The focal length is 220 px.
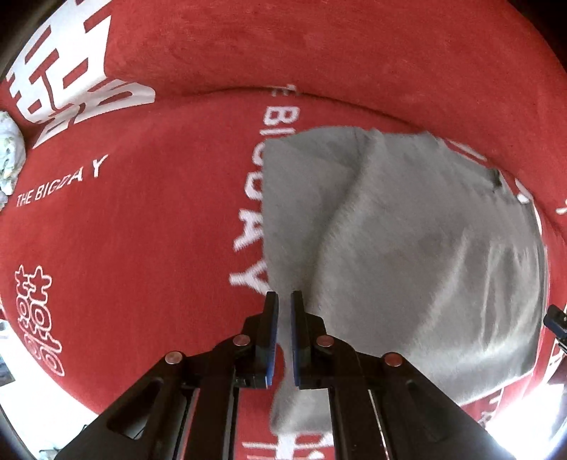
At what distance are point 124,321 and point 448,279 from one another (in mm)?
309

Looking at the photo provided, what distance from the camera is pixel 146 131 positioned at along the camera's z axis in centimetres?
19.0

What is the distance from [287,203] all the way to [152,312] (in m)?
0.157

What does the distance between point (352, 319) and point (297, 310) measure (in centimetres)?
6.7

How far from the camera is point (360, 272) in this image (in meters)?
0.157

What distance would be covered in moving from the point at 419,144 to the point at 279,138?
0.499ft

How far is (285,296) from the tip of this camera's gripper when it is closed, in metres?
0.028

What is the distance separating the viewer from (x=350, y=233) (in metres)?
0.161

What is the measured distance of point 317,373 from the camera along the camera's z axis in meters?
0.069

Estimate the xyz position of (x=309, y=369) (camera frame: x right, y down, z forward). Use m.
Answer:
(0.010, 0.048, 0.070)

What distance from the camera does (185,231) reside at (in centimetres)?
17.7

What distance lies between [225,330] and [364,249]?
5.06 inches

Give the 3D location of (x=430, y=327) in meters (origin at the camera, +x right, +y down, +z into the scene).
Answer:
(0.125, 0.074, 0.143)

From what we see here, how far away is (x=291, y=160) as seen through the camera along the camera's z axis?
0.597 feet

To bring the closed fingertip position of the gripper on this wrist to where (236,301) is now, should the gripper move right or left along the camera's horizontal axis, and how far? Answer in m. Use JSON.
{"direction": "left", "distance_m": 0.038}

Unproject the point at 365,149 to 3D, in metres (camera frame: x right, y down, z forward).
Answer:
(0.077, -0.085, 0.181)

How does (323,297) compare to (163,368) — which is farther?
(323,297)

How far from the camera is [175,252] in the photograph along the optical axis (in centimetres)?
17.4

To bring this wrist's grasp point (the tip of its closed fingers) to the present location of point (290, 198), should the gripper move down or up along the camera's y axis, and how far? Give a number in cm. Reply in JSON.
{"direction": "up", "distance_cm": 6.8}

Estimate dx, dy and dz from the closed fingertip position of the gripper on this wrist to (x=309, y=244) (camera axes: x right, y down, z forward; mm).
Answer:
(20, -32, 36)

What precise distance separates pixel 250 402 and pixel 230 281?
0.111 meters

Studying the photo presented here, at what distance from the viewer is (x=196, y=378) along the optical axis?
65mm

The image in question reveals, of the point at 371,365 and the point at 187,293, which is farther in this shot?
the point at 187,293

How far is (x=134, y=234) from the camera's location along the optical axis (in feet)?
0.574
